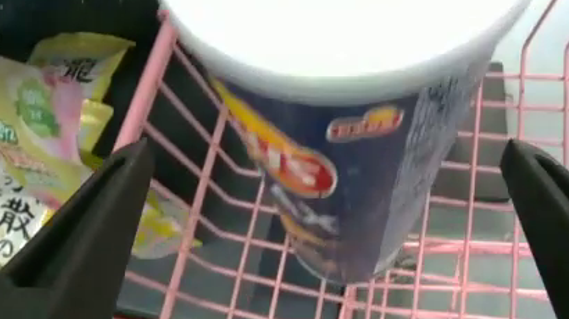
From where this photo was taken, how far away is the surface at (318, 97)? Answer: That's 80 mm.
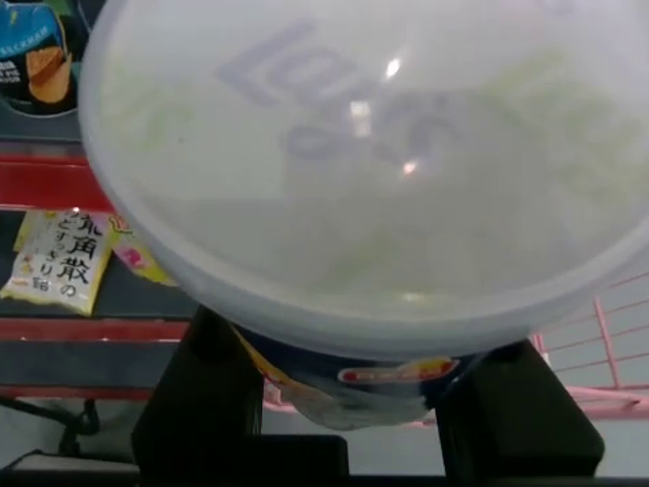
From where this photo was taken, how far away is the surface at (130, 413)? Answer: That's 1030 mm.
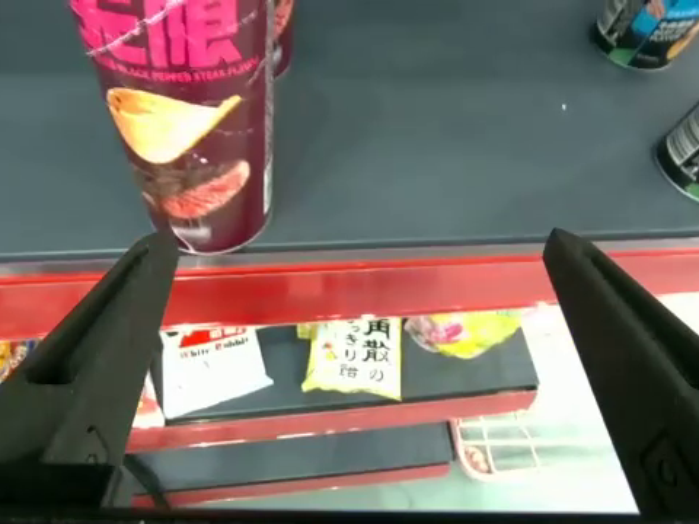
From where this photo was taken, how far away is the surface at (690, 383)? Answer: That's 82 mm.
